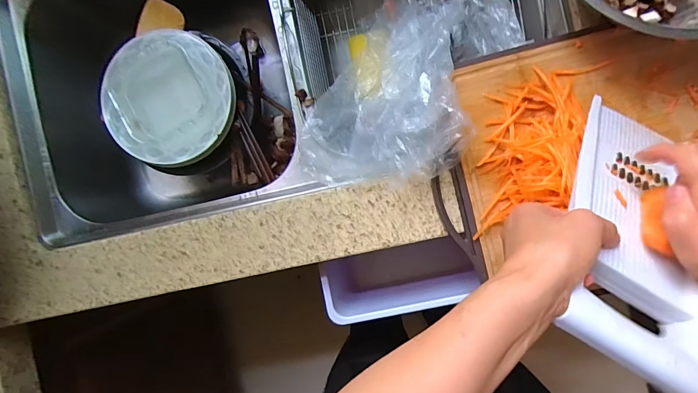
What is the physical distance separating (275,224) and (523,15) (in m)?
0.422

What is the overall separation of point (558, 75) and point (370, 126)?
0.734ft

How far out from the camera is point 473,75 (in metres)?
0.434

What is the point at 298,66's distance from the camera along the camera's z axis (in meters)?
0.508

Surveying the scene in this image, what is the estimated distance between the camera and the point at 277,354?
120.1cm

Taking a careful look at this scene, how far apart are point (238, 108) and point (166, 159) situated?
0.130 meters

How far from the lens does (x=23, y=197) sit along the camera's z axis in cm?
50.1

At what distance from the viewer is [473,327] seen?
9.55 inches

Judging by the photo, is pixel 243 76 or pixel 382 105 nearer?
pixel 382 105

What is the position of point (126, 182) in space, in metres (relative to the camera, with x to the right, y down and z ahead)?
(-0.387, -0.025, 0.648)

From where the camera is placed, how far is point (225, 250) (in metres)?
0.482

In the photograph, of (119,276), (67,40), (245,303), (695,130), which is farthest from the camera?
(245,303)

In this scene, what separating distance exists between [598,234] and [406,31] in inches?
15.74

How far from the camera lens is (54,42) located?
0.543 metres

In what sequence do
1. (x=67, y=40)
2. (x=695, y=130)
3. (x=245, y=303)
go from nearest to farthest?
1. (x=695, y=130)
2. (x=67, y=40)
3. (x=245, y=303)

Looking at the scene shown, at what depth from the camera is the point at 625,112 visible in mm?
422

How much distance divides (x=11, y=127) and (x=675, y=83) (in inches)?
32.39

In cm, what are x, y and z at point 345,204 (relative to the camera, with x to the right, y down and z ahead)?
(-0.5, 1.0, 47.0)

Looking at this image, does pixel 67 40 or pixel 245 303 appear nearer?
pixel 67 40

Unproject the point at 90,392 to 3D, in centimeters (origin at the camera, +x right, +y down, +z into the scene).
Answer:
(-47.8, 36.1, 68.7)

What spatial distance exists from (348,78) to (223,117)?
0.632 ft

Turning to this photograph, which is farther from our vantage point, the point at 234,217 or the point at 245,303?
the point at 245,303

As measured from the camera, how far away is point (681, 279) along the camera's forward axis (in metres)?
0.310
